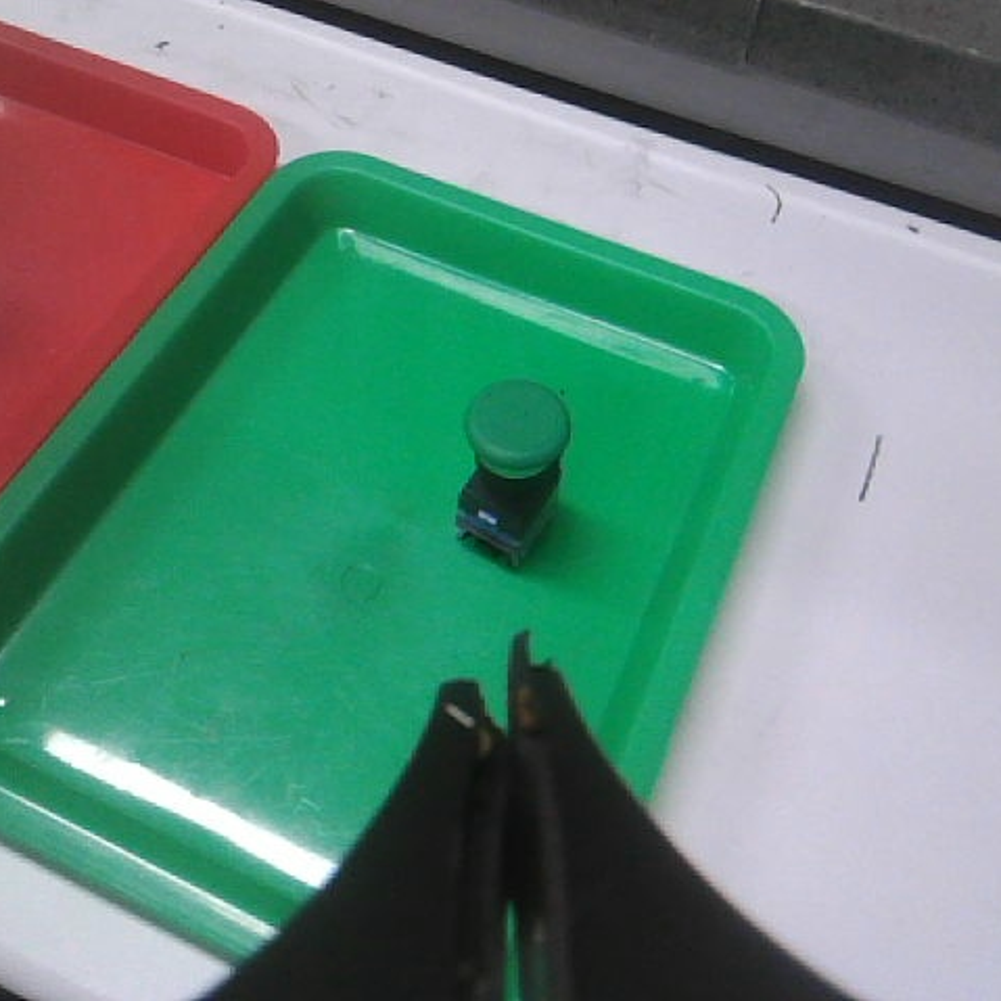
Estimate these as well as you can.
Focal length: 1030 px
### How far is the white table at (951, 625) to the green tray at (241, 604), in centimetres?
Roughly 27.8 cm.

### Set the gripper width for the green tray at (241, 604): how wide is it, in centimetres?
Roughly 25.7 cm.

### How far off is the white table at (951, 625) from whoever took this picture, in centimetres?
Roughly 40.8 cm.

